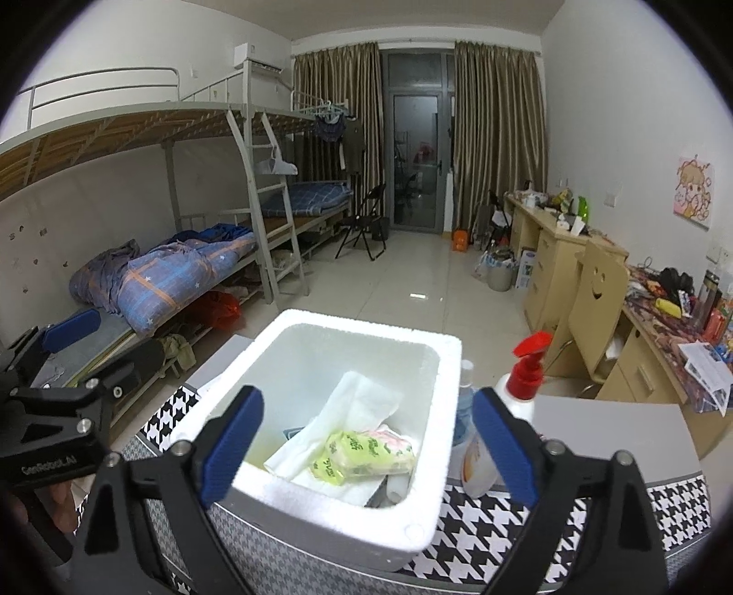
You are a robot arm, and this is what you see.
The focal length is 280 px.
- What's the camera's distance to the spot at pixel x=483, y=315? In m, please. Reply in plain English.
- The camera is 1.94 m from the spot at pixel x=483, y=315.
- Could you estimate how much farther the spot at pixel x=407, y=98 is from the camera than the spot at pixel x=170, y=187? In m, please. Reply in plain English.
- by 1.03 m
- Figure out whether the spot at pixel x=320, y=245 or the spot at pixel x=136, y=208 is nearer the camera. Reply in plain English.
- The spot at pixel x=136, y=208 is nearer.
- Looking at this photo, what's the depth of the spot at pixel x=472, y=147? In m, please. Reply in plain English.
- Approximately 2.79 m.
